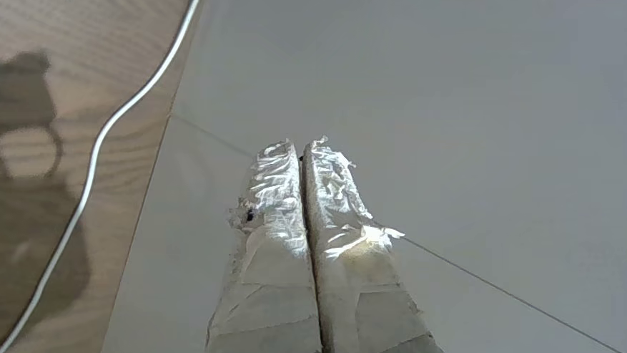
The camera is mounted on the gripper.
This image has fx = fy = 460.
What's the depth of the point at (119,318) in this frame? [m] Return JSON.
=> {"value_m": 0.642}
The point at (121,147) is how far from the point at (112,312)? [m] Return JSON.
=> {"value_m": 0.266}
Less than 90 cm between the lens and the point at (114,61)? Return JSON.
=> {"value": true}
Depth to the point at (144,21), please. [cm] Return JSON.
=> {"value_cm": 50.9}
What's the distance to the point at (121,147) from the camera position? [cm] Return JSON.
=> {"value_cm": 54.4}
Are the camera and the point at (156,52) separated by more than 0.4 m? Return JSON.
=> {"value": true}
